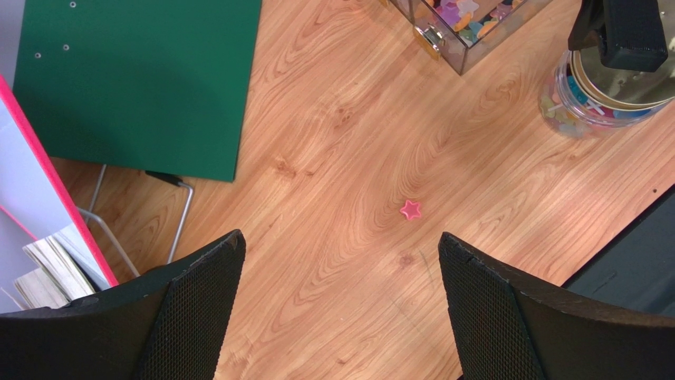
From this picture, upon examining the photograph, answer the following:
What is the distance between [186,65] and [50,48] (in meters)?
0.166

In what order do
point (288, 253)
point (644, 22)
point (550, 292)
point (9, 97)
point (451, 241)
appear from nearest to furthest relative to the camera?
point (550, 292), point (451, 241), point (644, 22), point (9, 97), point (288, 253)

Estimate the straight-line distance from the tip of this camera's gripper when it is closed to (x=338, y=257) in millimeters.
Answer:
233

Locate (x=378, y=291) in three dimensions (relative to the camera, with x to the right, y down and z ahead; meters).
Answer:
(0.038, 0.104, 0.363)

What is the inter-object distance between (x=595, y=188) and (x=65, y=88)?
591 mm

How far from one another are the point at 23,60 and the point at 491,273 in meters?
0.559

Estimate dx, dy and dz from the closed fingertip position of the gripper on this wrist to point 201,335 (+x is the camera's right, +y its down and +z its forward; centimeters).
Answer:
(-4.2, 2.5, -4.6)

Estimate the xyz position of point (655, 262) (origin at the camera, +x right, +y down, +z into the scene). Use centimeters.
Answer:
(27.5, 6.1, 29.8)

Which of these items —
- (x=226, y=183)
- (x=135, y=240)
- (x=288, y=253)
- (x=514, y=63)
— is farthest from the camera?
(x=135, y=240)

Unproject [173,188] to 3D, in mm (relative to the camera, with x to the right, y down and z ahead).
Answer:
(-217, -6, 437)

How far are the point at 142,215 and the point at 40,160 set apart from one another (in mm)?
233

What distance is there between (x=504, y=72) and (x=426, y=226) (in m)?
0.174

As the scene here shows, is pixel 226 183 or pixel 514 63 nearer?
pixel 514 63

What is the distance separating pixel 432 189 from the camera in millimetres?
354

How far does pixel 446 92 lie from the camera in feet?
1.163

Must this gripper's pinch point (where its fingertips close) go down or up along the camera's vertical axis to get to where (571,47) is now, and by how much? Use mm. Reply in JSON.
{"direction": "up", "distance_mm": 124}

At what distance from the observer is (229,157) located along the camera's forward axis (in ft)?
1.343

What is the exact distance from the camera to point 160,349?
8.0cm

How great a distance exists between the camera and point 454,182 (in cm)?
34.8

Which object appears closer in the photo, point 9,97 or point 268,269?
point 9,97

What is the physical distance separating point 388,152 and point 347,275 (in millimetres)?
140

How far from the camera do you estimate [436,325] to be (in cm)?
34.6

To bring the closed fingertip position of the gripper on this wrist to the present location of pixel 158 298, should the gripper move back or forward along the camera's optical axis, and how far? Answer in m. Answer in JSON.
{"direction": "back", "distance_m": 0.069}

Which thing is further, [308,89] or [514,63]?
[308,89]

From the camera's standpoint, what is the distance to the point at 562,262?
319mm

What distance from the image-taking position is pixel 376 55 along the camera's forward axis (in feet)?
1.233

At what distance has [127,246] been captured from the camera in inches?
17.77
